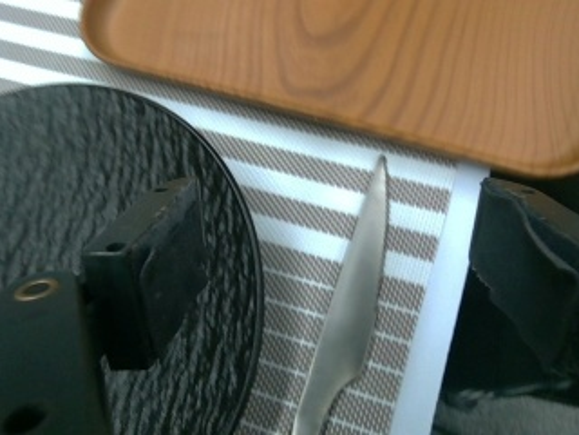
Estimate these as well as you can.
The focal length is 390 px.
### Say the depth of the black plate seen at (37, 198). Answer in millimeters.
195 millimeters

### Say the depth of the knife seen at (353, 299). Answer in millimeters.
172 millimeters

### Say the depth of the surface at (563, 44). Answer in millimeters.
181 millimeters

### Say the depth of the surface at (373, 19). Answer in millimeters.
198 millimeters

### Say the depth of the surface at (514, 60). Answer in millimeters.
183 millimeters

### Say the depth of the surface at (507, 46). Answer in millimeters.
185 millimeters

